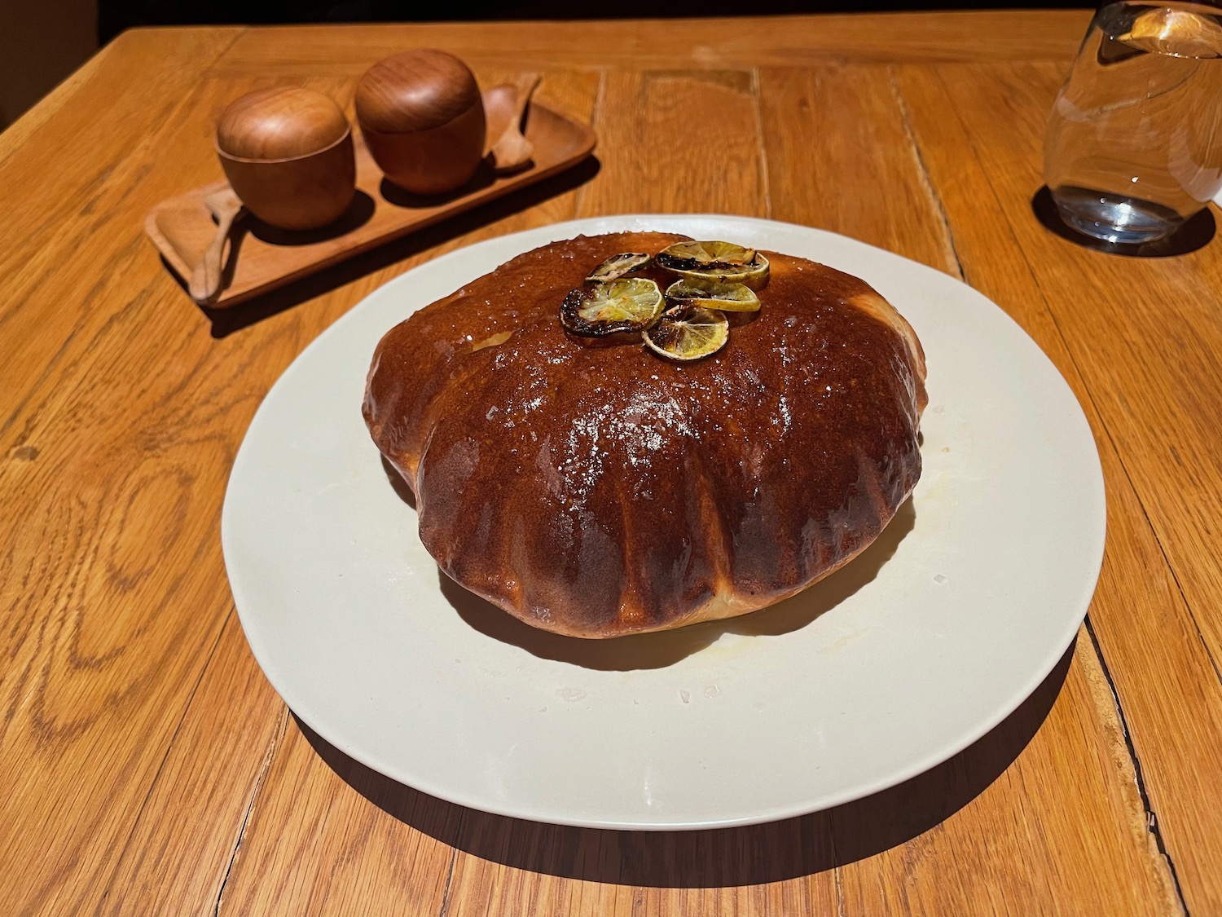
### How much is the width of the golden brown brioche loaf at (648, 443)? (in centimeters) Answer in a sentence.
The true width of the golden brown brioche loaf at (648, 443) is 17.9 cm.

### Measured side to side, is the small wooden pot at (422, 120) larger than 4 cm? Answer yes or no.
Yes

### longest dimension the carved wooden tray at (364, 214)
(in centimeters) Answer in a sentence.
The length of the carved wooden tray at (364, 214) is about 23.0 cm.

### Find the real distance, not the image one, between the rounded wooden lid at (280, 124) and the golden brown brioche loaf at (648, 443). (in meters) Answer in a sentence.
A string stretched from the rounded wooden lid at (280, 124) to the golden brown brioche loaf at (648, 443) would measure 0.283 m.

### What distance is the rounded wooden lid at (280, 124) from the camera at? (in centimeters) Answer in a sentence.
In camera coordinates, the rounded wooden lid at (280, 124) has a depth of 51.0 cm.

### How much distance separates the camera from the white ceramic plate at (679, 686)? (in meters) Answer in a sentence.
The camera is separated from the white ceramic plate at (679, 686) by 0.346 m.

